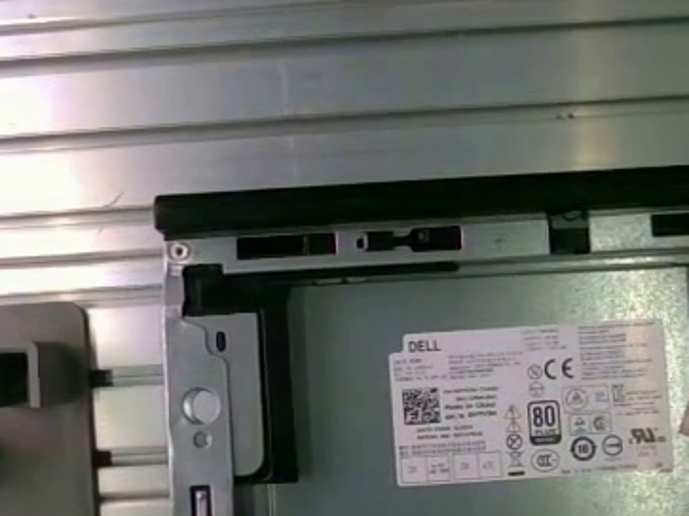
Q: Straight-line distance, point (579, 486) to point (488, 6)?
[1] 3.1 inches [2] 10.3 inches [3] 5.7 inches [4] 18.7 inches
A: 2
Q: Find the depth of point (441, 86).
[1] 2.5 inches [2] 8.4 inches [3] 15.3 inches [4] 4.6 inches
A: 3
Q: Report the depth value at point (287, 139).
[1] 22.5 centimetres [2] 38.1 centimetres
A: 2
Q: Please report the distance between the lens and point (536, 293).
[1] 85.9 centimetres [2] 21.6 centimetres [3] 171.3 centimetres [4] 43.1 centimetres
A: 2
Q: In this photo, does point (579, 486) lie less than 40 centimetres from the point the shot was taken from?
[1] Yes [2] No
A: 1
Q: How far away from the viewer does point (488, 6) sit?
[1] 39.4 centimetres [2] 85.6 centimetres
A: 1
